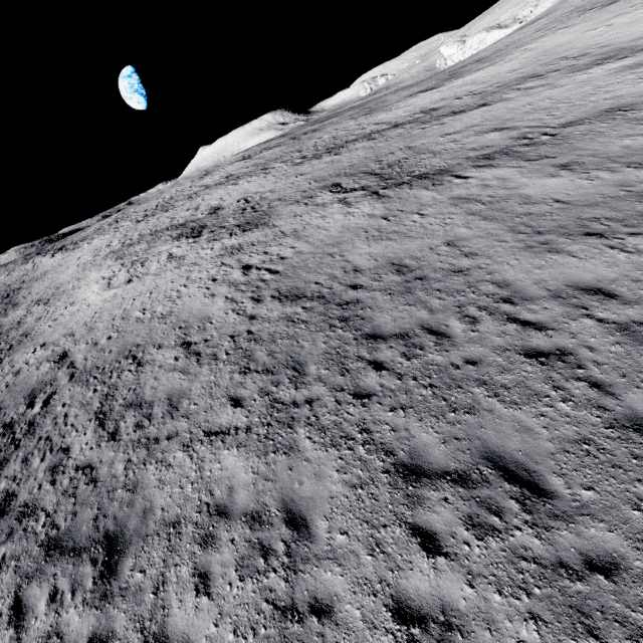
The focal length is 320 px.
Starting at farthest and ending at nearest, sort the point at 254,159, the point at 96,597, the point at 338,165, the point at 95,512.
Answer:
the point at 254,159 > the point at 338,165 > the point at 95,512 > the point at 96,597

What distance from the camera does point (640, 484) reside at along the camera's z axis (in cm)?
511

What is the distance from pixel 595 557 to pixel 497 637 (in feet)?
5.94

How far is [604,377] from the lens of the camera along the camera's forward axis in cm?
662

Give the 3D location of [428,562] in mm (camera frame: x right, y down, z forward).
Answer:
(1706, 3836, 5125)

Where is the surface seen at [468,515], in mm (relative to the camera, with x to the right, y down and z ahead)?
(2489, 3288, 5438)

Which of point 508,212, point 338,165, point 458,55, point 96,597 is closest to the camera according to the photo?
point 96,597

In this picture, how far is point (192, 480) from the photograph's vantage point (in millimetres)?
7633

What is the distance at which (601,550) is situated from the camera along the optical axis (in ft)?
15.3

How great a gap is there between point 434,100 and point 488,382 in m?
38.7

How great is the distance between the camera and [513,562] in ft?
15.8

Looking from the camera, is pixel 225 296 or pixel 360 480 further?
pixel 225 296

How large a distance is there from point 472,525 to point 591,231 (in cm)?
1019

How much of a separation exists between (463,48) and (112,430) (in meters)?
91.4

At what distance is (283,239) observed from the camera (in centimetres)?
1795

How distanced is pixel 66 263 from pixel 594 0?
74203mm

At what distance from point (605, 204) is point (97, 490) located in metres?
18.1

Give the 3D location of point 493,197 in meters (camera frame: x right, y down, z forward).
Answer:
(7.57, -5.45, 14.12)

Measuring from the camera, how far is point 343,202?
1967cm

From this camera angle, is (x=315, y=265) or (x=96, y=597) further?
(x=315, y=265)

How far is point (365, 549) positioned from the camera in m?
5.51

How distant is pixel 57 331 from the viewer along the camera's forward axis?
19844mm

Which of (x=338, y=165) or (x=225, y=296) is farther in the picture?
(x=338, y=165)
